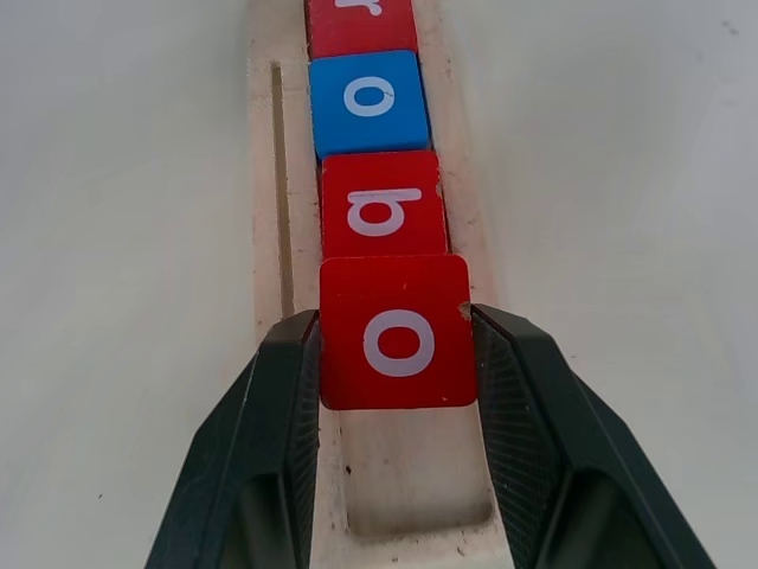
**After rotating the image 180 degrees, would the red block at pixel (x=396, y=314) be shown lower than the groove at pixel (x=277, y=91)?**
no

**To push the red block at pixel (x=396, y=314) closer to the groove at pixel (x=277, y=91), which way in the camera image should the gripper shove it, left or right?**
left

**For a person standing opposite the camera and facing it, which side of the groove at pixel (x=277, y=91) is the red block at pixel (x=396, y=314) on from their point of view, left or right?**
left

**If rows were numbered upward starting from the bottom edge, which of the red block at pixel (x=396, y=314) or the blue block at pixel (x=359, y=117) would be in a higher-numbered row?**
the blue block

